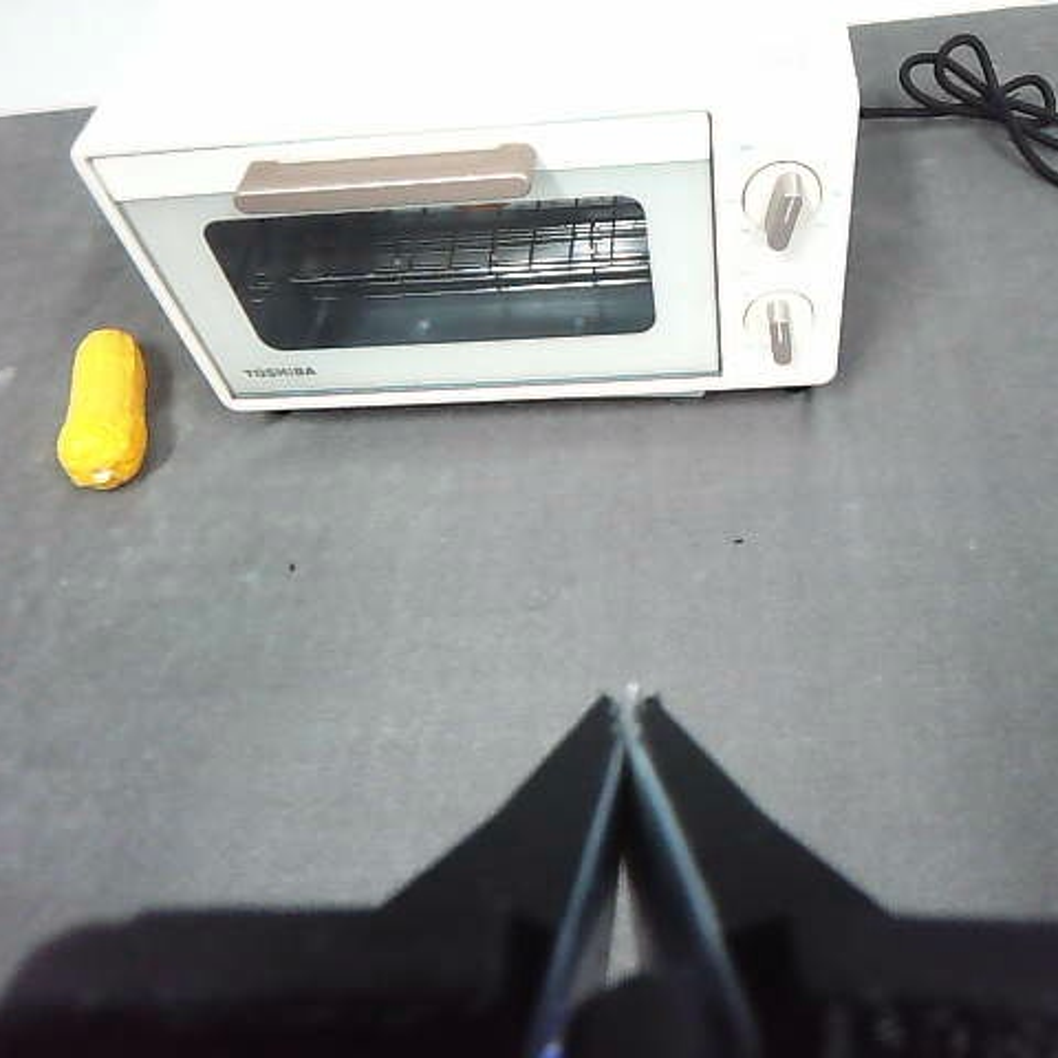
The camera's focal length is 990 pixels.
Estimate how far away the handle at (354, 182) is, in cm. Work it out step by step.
Real size: about 13.3 cm
Endpoints: (236, 190), (533, 170)
Apparent size = sqrt((533 - 236)^2 + (190 - 170)^2) = 298 px
Depth = focal length * real size / apparent size = 990 * 13.3 / 298 = 44.2 cm
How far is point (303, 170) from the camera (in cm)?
44.9
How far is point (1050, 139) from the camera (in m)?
0.71
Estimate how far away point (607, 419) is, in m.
0.60
